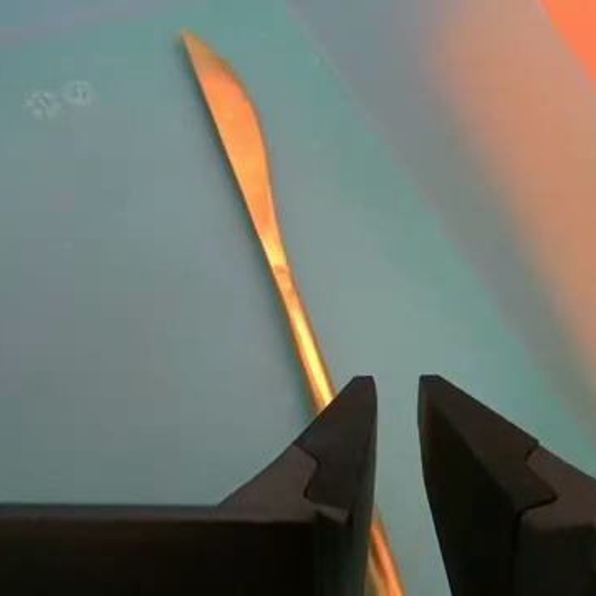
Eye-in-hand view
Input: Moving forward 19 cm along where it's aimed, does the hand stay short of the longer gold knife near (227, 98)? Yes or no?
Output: No.
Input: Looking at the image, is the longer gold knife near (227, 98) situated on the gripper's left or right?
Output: left
